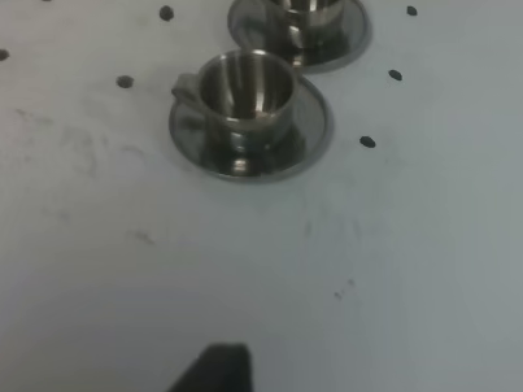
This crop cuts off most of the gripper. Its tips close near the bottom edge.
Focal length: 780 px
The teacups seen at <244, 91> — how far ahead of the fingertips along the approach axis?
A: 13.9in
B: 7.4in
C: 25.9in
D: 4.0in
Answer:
A
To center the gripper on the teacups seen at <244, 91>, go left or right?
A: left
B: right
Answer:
A
